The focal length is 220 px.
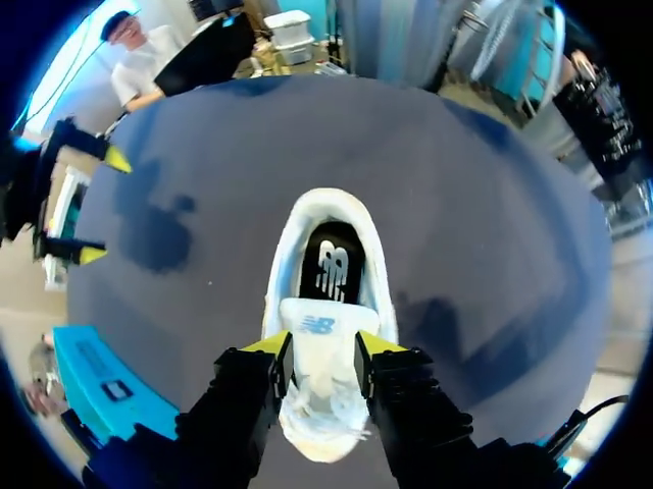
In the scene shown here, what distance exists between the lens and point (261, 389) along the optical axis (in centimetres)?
6.4

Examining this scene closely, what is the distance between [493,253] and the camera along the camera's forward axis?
0.226 meters

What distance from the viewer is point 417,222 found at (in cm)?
24.3

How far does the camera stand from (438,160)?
0.256 m

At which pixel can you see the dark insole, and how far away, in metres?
[331, 266], 0.202 metres

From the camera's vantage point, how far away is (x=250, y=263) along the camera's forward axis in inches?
9.94

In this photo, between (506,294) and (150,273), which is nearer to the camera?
(506,294)

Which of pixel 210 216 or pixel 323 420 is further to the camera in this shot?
pixel 210 216

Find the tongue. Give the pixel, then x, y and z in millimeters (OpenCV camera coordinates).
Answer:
[319,324], at (-3, 52, 143)

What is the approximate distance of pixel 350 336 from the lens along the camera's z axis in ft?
0.458

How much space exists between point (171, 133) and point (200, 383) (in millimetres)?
470

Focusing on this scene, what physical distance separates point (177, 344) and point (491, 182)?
52.8 centimetres

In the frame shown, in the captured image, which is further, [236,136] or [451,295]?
[236,136]

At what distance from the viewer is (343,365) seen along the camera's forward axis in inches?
5.52

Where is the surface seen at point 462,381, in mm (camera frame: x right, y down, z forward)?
(180, 173, 200)

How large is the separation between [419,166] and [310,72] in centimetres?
170.6

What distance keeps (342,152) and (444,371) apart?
315 mm

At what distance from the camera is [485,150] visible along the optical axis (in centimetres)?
25.3

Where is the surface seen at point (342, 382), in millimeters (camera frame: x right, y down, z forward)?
(13, 100, 140)
